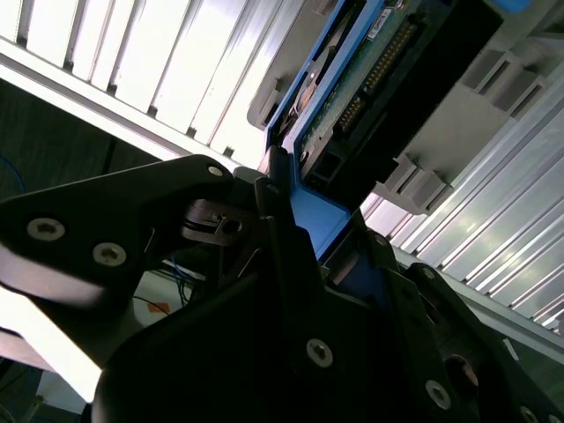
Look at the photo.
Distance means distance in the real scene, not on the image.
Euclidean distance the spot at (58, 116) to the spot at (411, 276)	139.6 centimeters
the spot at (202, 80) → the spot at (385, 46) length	23.5 centimeters
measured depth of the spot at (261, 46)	29.5 centimeters
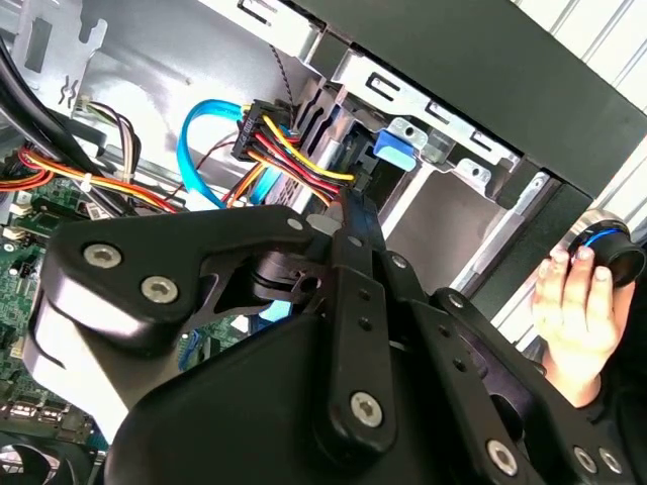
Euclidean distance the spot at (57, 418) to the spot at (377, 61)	39.9 centimeters
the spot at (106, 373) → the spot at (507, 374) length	9.0 centimeters
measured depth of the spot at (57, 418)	35.0 centimeters
